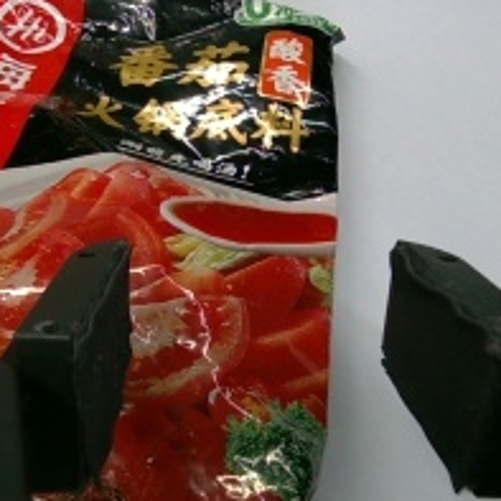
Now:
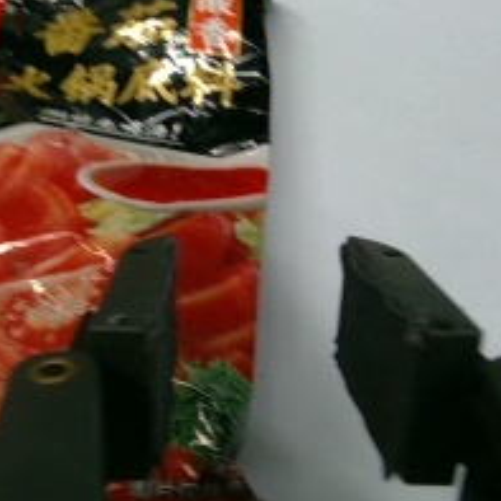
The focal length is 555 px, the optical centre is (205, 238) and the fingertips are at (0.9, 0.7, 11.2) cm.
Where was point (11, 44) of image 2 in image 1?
[88, 73]
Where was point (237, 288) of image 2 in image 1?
[311, 333]
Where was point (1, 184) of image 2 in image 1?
[86, 210]
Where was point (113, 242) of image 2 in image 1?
[198, 278]
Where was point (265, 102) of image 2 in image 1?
[333, 152]
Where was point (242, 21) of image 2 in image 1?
[311, 70]
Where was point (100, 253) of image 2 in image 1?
[183, 287]
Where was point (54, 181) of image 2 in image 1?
[138, 212]
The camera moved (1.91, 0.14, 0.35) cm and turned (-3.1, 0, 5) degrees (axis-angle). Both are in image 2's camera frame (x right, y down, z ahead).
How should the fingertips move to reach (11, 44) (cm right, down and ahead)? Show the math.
Match in image 1: (88, 73)
Lens distortion: small
Without the rotation = (88, 73) rotated by (3.1, 0, -5) degrees = (70, 51)
Parallax in x = 70 - 11 = 59 px
Pixels from centre = 70 - 205 = -135 px
Depth = (focal length * move right - pixels from centre * move ahead) / parallax = (555 * 1.91 - (-135) * 0.35) / 59 = (1060.05 - (-47.25)) / 59 = 1107.3 / 59 = 18.8 cm
Right of the camera = (x - centre x) * depth / focal length = (11 - 205) * 18.8 / 555 = -6.6 cm
Down from the camera = (y - centre y) * depth / focal length = (44 - 238) * 18.8 / 555 = -6.6 cm
Offset = (right, down, depth) - fingertips = (-6.6, -6.6, 18.8) - (0.9, 0.7, 11.2) = (-7.5, -7.3, 7.6) cm
Is that point where the fingertips would close? no
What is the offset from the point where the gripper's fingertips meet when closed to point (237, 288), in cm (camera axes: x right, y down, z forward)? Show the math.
Match in image 1: (311, 333)
Lens distortion: small
Without the rotation = (311, 333) rotated by (3.1, 0, -5) degrees = (317, 293)
Parallax in x = 317 - 237 = 80 px
Pixels from centre = 317 - 205 = 112 px
Depth = (focal length * move right - pixels from centre * move ahead) / parallax = (555 * 1.91 - 112 * 0.35) / 80 = (1060.05 - 39.2) / 80 = 1020.85 / 80 = 12.8 cm
Right of the camera = (x - centre x) * depth / focal length = (237 - 205) * 12.8 / 555 = 0.7 cm
Down from the camera = (y - centre y) * depth / focal length = (288 - 238) * 12.8 / 555 = 1.2 cm
Offset = (right, down, depth) - fingertips = (0.7, 1.2, 12.8) - (0.9, 0.7, 11.2) = (-0.2, 0.5, 1.6) cm
Is that point where the fingertips would close? maybe
